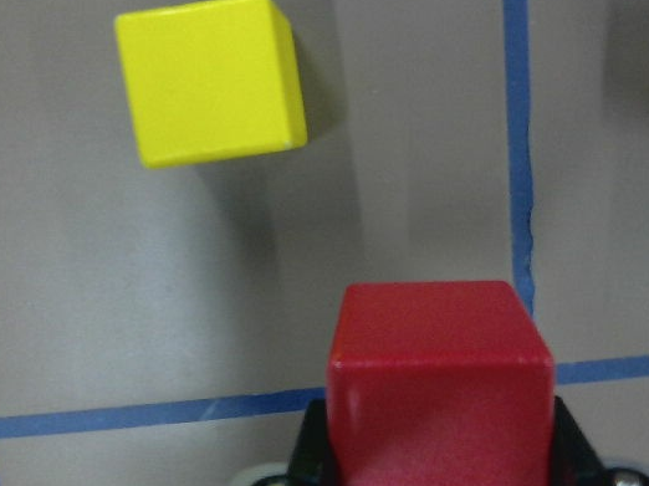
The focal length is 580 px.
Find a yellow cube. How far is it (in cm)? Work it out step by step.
Position in the image: (211, 77)
Edge pixels: (199, 1), (224, 160)
Span in pixels = √((224 − 199)² + (160 − 1)²) = 161 px
True span ≈ 5.0 cm
Depth = focal length × true span ÷ span in pixels = 580 × 5.0 ÷ 161 = 18.0 cm
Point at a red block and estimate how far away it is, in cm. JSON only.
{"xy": [440, 375], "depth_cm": 13.0}
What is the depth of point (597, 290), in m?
0.25
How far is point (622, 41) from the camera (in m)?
0.23
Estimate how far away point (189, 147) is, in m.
0.19
